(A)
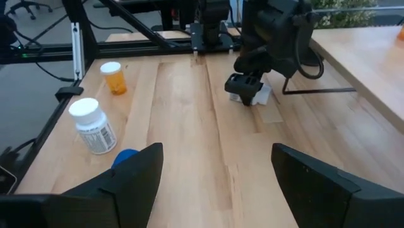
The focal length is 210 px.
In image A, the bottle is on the left.
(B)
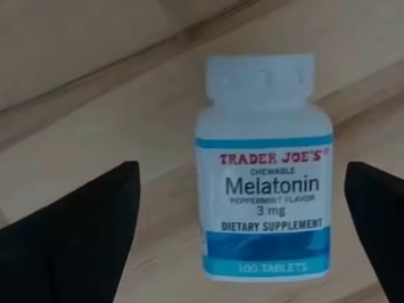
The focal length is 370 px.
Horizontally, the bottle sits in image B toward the right.
